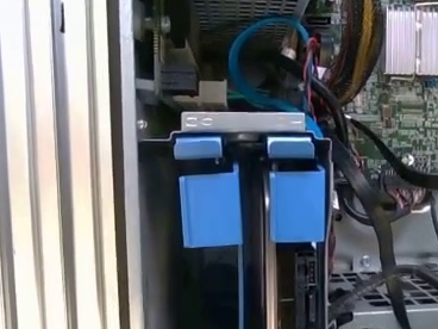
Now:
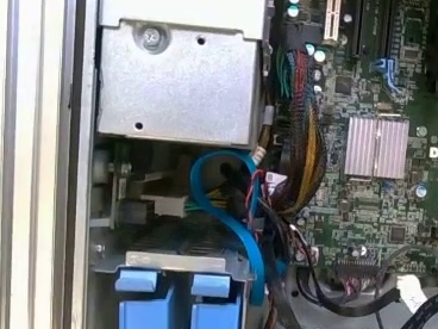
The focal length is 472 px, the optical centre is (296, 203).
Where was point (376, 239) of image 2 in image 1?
[423, 145]
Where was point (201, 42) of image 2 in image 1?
out of view
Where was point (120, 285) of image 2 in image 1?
[180, 152]
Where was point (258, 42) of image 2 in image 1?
out of view
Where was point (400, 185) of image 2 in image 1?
out of view
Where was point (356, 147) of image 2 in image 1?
[395, 41]
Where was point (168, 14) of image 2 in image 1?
out of view
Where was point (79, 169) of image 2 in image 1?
out of view
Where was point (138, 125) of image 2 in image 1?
out of view
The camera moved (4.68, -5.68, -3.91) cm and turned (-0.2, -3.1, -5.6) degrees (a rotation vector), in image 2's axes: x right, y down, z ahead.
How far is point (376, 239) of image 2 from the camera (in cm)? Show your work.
Same point in image 1: (423, 145)
Lens distortion: small
With the camera's turn undone = (423, 145) rotated by (0.2, 3.1, 5.6) degrees = (456, 157)
Parallax in y = 157 − 239 = -82 px
Pixels from centre = 157 − 203 = -46 px
Depth = (focal length × move down − pixels from centre × move ahead) ÷ parallax = (472 × (-5.68) − (-46) × (-3.91)) ÷ (-82) = (-2680.96 − 179.86) ÷ (-82) = -2860.82 ÷ (-82) = 34.9 cm
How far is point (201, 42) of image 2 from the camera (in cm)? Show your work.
Same point in image 1: out of view, so can't triangulate
Depth ≈ 19.2 cm
